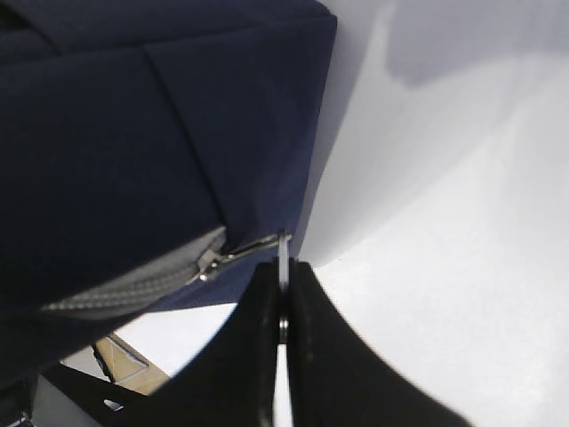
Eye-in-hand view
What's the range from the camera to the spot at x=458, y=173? Approximately 17.2 centimetres.
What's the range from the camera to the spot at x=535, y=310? Approximately 16.8 centimetres.
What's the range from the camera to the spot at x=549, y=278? Approximately 16.2 centimetres.
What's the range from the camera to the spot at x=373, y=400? Approximately 6.1 centimetres.
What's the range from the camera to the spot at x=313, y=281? Approximately 10.2 centimetres.
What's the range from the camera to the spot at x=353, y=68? Approximately 18.7 centimetres.
